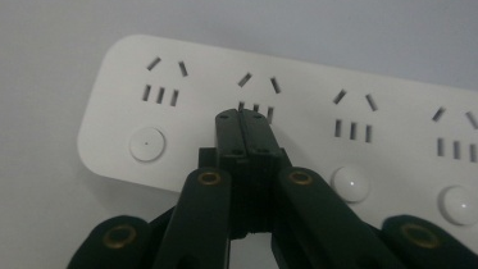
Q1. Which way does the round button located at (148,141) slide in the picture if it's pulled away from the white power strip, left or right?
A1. left

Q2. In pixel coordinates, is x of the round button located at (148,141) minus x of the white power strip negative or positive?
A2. negative

